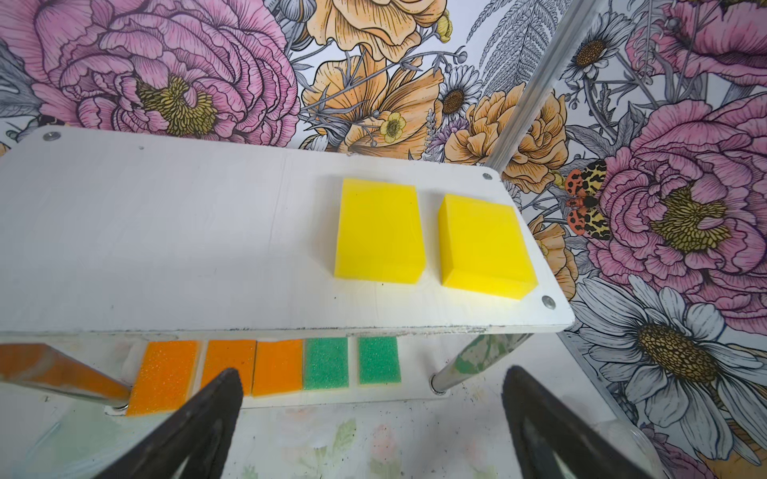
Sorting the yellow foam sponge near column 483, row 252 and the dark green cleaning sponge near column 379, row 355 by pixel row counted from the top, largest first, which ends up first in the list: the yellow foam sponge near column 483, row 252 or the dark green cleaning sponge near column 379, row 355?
the dark green cleaning sponge
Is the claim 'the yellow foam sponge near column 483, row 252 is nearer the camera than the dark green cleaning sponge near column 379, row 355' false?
no
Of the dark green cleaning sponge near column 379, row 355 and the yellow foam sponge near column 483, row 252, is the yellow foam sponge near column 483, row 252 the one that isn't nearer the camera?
no
